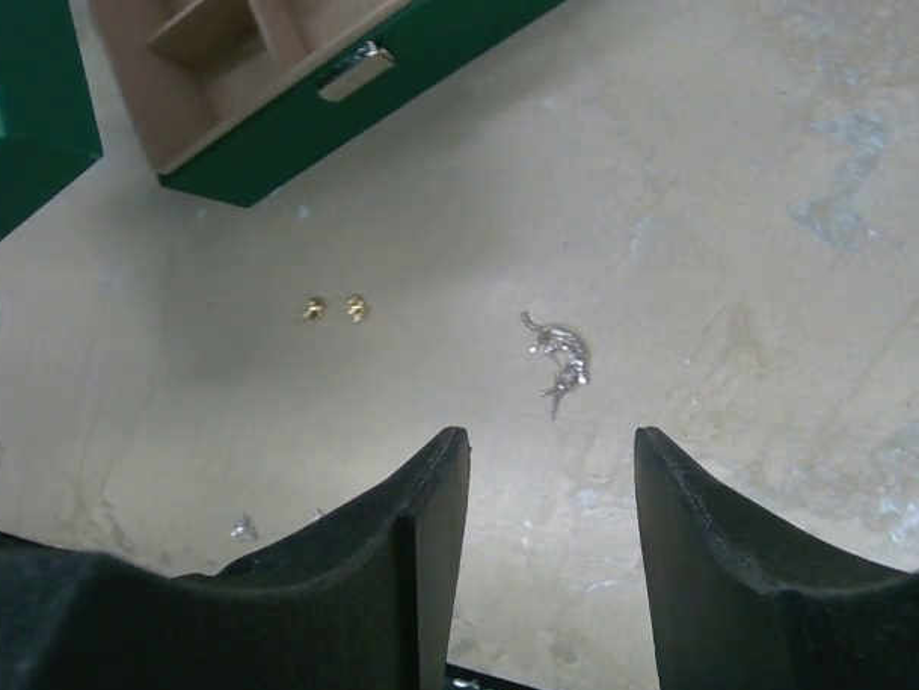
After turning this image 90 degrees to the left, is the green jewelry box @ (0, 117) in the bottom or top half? bottom
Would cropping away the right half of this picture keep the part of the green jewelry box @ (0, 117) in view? yes
